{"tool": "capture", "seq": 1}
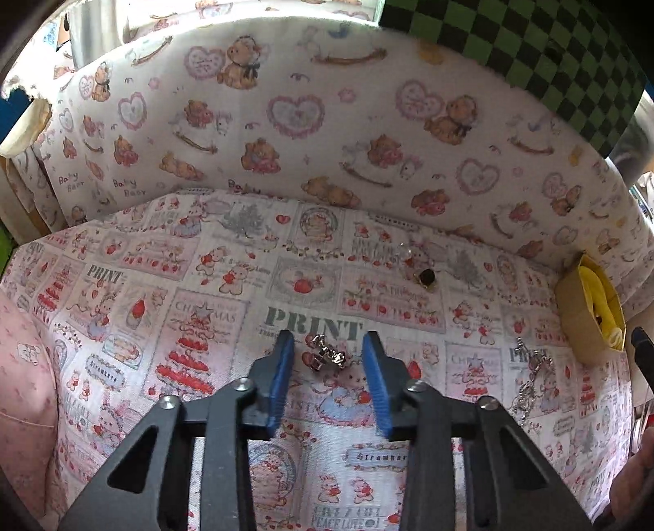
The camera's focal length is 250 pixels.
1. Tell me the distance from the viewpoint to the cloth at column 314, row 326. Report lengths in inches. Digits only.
5.3
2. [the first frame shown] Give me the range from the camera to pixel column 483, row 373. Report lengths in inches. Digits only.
5.2
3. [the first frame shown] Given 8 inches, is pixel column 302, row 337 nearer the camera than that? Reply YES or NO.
YES
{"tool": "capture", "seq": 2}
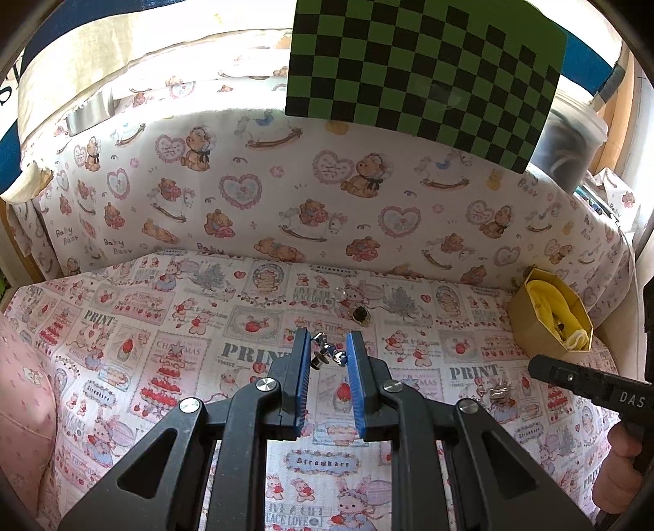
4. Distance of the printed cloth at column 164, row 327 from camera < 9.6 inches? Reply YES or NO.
YES
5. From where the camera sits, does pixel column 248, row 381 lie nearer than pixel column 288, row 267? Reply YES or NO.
YES
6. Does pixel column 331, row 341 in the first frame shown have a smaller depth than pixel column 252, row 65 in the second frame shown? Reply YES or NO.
YES
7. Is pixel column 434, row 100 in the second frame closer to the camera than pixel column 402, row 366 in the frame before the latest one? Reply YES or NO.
NO
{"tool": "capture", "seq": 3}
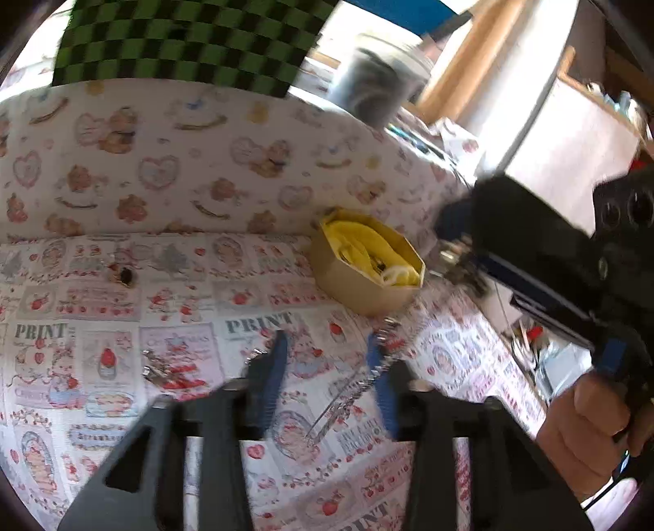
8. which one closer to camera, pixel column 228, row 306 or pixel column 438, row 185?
pixel column 228, row 306
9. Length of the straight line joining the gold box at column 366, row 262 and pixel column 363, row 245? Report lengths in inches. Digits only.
1.0
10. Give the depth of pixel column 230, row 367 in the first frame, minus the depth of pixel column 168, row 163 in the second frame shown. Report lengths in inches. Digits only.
-1.7
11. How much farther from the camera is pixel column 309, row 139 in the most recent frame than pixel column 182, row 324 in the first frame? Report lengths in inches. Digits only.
2.7
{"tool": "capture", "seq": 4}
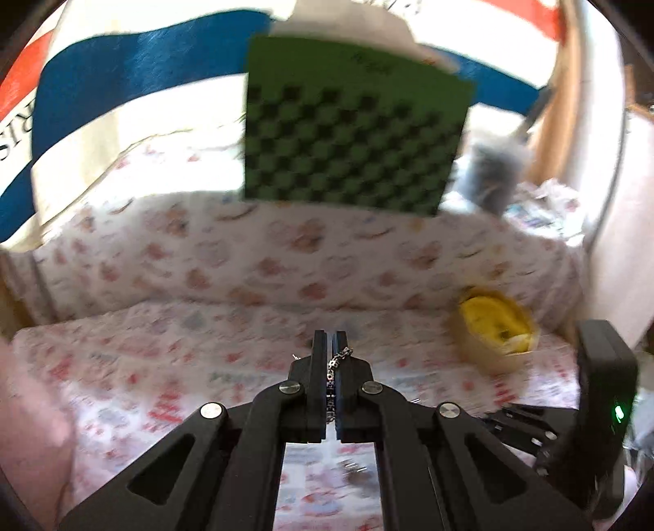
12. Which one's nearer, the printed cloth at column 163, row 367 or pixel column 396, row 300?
printed cloth at column 163, row 367
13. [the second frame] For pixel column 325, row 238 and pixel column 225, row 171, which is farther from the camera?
pixel column 325, row 238
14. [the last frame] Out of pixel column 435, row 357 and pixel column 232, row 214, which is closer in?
pixel column 232, row 214
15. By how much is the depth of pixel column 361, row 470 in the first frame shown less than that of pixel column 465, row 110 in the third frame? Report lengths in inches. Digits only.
10.3
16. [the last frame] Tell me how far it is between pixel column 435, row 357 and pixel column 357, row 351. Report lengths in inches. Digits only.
3.7
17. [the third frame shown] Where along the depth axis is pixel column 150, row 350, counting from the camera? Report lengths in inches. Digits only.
4.9
